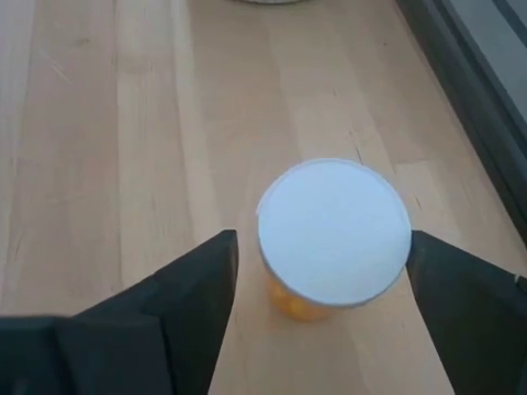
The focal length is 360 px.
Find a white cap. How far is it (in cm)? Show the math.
Location: (335, 229)
Edges: (280, 177), (388, 285)
Apparent size = sqrt((388 - 280)^2 + (285 - 177)^2) = 153 px
True size ≈ 4.5 cm
Depth = focal length * true size / apparent size = 360 * 4.5 / 153 = 10.6 cm
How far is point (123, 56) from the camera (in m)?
0.213
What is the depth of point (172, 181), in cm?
17.9
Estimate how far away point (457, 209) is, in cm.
18.5
